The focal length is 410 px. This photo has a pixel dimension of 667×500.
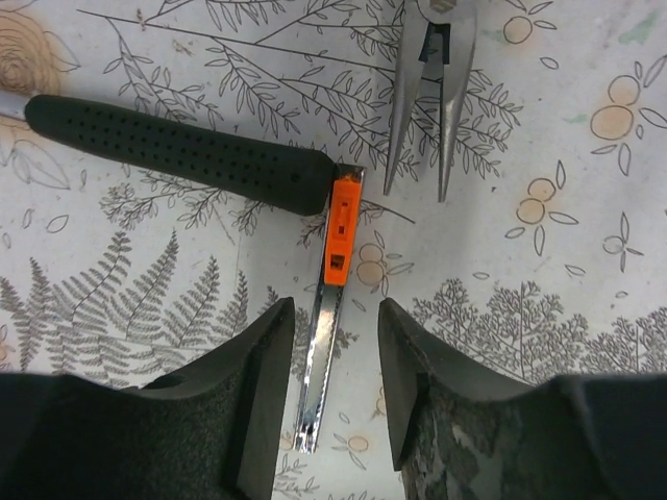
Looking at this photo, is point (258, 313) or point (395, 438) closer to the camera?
point (395, 438)

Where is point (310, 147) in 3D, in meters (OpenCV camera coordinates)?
(-0.010, -0.038, 0.144)

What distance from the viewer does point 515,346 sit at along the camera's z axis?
15.6 centimetres

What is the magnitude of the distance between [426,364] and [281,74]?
107 mm

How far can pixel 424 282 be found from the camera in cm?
15.3

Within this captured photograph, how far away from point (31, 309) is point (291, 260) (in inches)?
4.75

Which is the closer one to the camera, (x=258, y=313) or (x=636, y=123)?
(x=636, y=123)

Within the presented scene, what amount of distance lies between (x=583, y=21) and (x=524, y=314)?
0.098 metres

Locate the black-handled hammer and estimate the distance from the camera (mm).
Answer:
[178,155], 135 mm

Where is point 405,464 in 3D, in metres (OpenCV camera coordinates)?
(0.015, 0.046, 0.088)

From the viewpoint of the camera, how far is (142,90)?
0.145m

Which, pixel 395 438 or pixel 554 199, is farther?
pixel 554 199

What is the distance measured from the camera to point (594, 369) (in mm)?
156

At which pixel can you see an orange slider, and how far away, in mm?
(340, 234), 144 mm

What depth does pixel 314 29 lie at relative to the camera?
5.23 inches

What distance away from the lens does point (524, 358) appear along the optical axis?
0.517 feet

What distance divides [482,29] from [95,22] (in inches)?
5.14

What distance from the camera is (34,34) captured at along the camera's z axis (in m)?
0.144

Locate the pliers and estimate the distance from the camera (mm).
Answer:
(453,99), 120 mm

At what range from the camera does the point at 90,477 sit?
0.111ft
